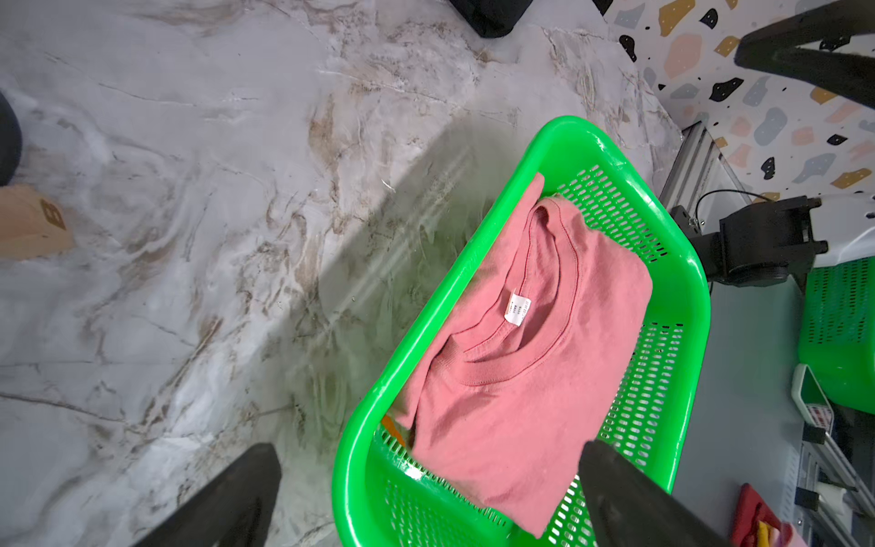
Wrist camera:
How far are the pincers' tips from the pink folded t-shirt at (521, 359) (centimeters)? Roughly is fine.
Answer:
18
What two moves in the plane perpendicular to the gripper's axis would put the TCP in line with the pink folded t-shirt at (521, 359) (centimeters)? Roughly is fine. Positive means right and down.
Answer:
[8, 9]
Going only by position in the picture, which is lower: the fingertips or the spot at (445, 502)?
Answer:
the spot at (445, 502)
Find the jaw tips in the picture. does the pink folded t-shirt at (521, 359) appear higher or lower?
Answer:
higher
